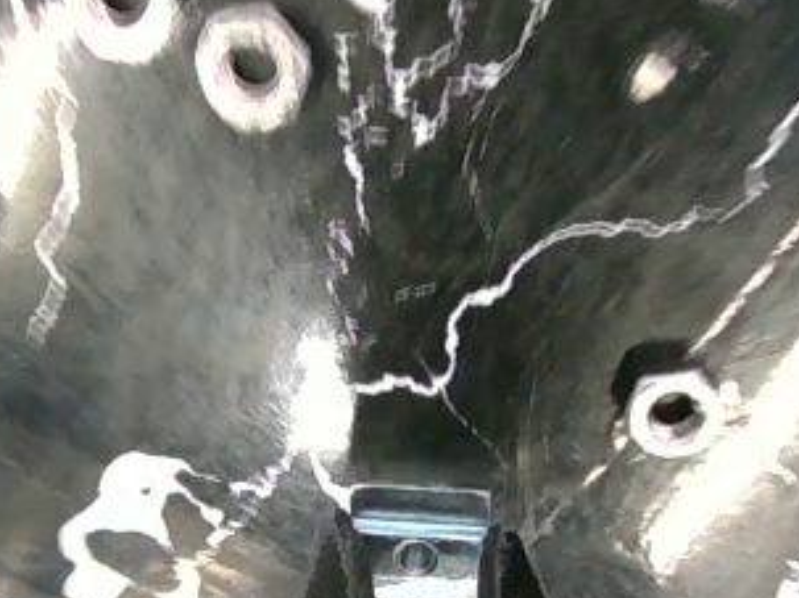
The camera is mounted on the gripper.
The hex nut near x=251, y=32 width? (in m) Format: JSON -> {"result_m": 0.014}
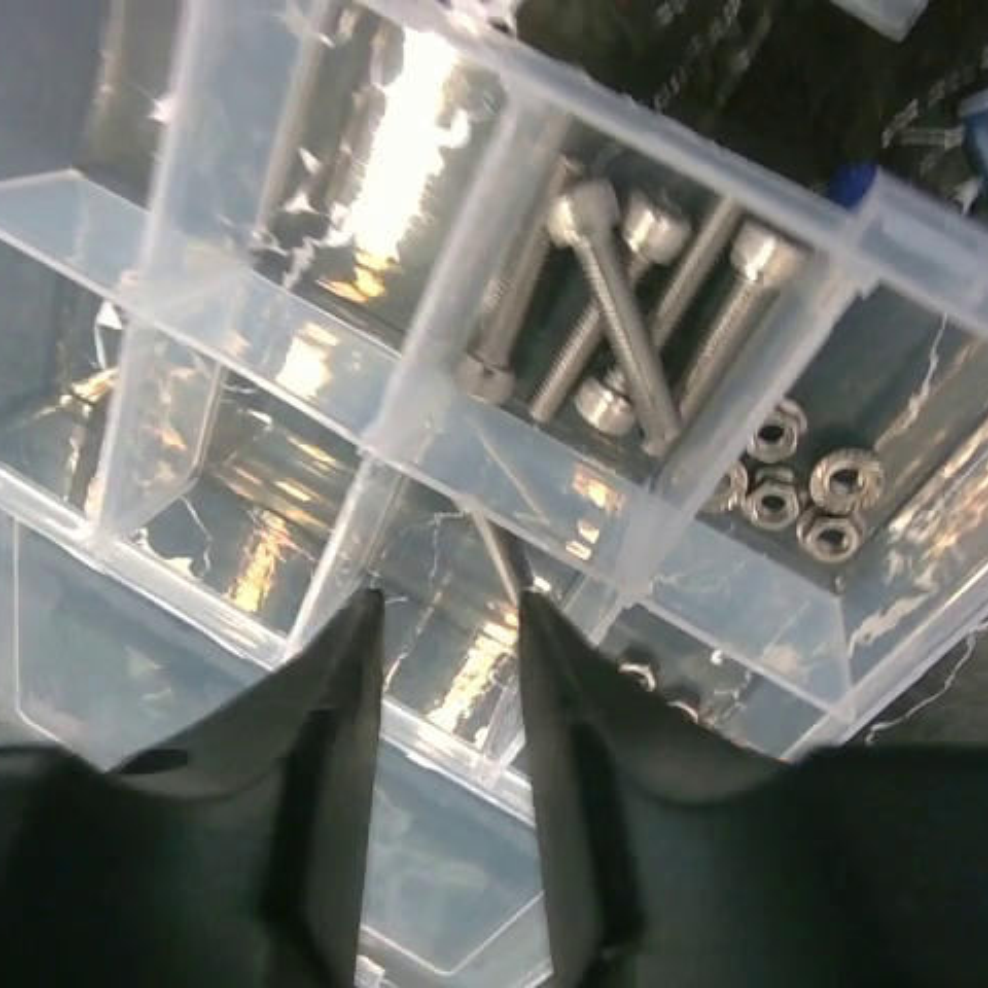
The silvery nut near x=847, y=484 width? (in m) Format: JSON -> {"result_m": 0.014}
